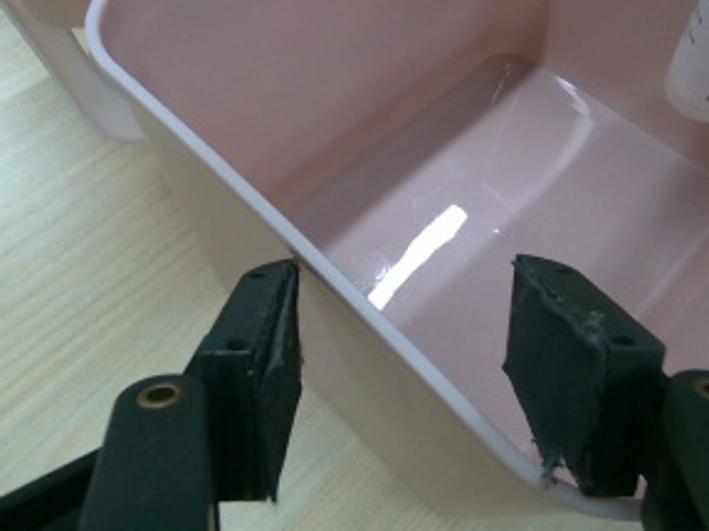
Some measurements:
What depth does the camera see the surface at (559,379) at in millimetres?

79 mm

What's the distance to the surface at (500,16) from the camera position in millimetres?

267 mm

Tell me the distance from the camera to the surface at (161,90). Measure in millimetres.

153 mm

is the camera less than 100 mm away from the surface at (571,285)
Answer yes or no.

yes

